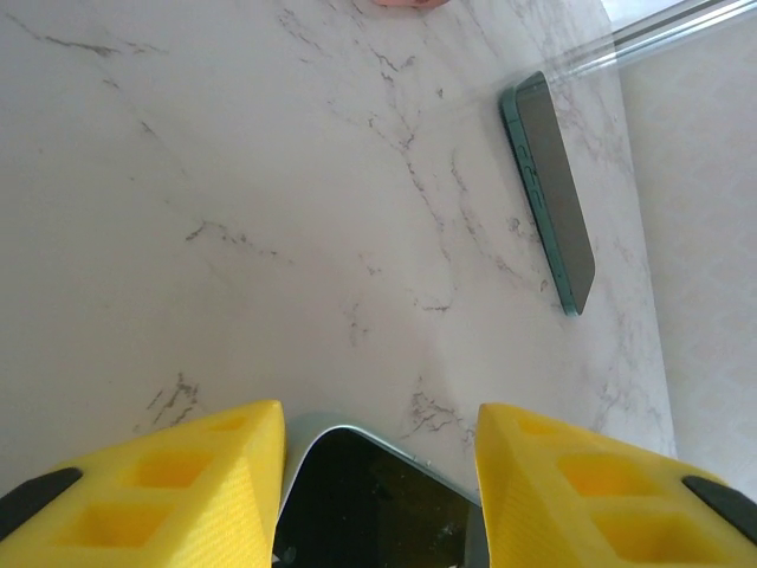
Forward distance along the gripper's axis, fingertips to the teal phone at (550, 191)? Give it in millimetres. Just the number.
198
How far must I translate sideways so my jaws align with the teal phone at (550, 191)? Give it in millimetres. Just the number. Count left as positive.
-98
